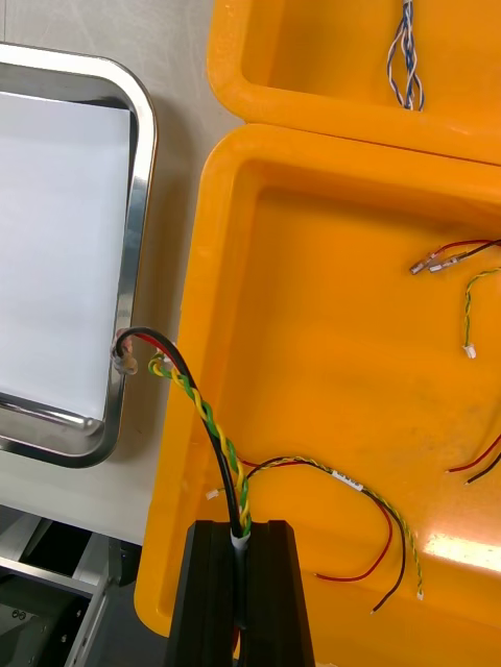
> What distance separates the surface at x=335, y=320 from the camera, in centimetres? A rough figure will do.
Approximately 26 centimetres.
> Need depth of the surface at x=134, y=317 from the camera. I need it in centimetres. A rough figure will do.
It's roughly 26 centimetres from the lens.
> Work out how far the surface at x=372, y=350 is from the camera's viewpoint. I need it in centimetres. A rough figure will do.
Looks like 26 centimetres.
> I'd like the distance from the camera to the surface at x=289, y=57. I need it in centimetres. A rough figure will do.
23 centimetres or so.
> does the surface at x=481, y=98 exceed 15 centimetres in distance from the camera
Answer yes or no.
Yes
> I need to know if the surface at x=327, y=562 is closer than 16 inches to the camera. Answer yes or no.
Yes
